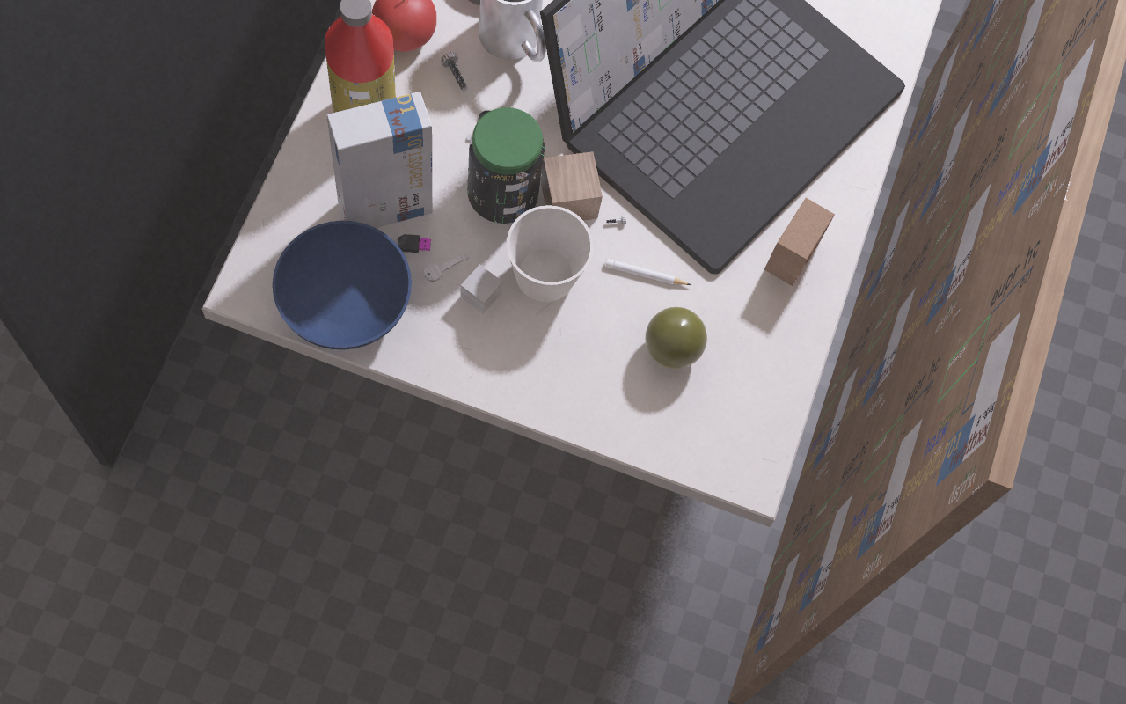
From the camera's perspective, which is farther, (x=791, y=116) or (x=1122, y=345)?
(x=1122, y=345)

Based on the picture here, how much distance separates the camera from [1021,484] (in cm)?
257.1

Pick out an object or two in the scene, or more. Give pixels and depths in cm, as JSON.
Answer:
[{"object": "box", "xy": [799, 241], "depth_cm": 162.6}]

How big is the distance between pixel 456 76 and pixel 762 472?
1.787 feet

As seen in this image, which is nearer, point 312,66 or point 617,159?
point 617,159

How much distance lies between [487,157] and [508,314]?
0.569 ft

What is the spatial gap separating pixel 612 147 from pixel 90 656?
1208mm

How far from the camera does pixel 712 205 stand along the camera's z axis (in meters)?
1.697

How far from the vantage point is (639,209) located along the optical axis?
1696 millimetres

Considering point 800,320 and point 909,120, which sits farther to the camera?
point 909,120

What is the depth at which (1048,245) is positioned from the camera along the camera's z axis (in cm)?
137.2

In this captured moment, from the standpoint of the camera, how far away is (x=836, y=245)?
170.5 cm

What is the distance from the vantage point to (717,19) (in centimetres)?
178.1

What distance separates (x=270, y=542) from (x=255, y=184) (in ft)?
2.026

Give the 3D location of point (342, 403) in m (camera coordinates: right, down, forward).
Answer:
(-0.353, 0.082, 2.532)

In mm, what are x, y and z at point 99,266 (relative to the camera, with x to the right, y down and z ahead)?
(-616, -114, 2104)

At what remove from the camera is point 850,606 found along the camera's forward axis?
5.690 feet

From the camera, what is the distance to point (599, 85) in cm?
169.1
